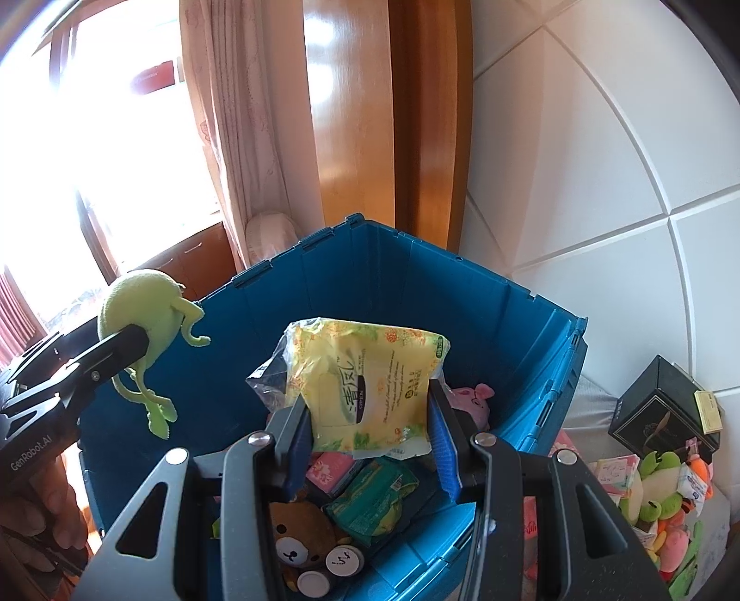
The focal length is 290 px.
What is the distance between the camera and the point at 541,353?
344mm

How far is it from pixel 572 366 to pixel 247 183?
1359 millimetres

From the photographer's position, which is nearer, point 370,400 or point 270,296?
point 370,400

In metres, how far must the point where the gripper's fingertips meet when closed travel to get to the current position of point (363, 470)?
0.355

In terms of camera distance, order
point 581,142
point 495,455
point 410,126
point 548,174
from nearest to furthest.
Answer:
point 495,455 → point 581,142 → point 548,174 → point 410,126

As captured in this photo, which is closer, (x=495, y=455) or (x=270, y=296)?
(x=495, y=455)

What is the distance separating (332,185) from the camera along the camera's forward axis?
73.1 centimetres

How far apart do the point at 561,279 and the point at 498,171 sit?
10.80 inches

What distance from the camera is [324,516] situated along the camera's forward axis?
342 mm

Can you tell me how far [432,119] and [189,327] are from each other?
54.9 cm

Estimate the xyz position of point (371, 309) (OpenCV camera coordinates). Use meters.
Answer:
(0.004, -0.009, 0.576)

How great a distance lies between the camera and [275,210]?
1.287 meters

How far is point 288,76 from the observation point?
32.99 inches

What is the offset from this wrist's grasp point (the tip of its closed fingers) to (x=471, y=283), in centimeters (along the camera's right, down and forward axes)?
(14.3, -7.8, 25.3)

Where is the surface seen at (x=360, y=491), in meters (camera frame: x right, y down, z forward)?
(-0.014, 0.273, 0.376)

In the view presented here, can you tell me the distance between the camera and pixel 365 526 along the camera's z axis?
329 millimetres

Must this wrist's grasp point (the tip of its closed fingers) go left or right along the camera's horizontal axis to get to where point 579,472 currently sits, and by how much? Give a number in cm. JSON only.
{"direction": "right", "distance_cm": 5.6}

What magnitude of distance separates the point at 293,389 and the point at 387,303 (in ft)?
1.471

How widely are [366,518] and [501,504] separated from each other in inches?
15.35

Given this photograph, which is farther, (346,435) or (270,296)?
(270,296)

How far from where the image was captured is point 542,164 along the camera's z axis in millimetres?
429

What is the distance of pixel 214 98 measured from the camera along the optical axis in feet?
2.322

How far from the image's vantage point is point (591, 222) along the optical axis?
40.8 cm

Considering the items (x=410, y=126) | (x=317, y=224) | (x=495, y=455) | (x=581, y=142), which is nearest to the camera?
(x=495, y=455)

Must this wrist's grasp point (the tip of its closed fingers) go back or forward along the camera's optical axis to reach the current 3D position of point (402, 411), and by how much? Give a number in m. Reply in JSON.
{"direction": "back", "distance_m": 0.023}

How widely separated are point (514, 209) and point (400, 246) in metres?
0.303

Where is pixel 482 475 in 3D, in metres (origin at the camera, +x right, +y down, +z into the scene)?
(0.031, 0.045, 0.064)
